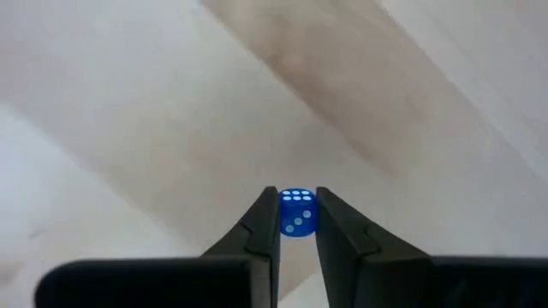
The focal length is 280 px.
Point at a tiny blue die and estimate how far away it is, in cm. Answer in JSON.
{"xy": [296, 212], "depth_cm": 10.1}
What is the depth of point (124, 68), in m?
0.121
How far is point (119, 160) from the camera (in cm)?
13.3
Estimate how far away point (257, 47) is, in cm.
11.6
